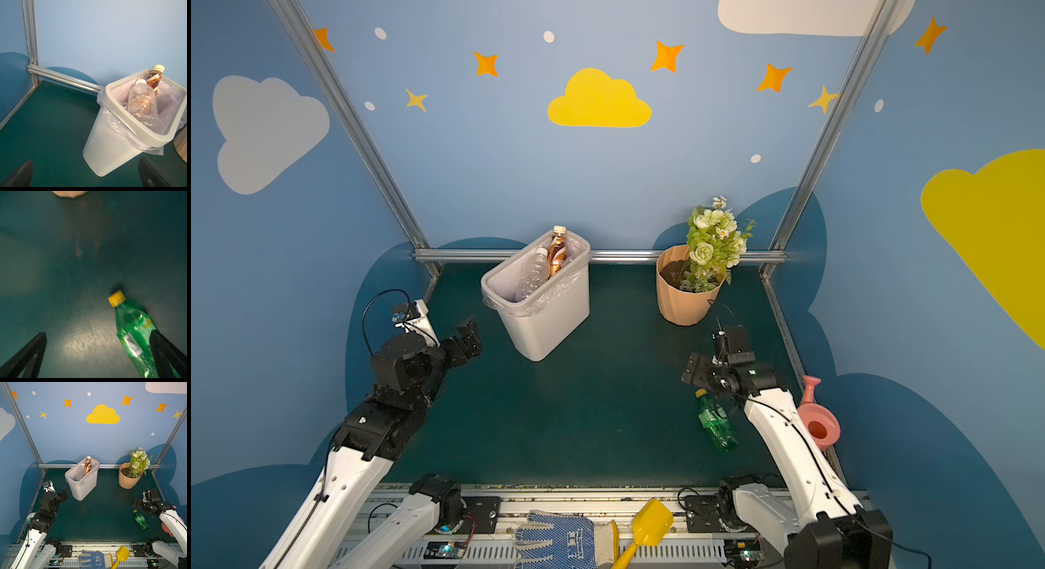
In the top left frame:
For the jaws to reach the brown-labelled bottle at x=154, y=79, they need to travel 8.2 inches to the right, 0.1 inches up and 9.2 inches forward.
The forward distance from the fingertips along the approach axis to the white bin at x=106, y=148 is 4.6 inches.
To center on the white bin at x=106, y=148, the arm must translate right.
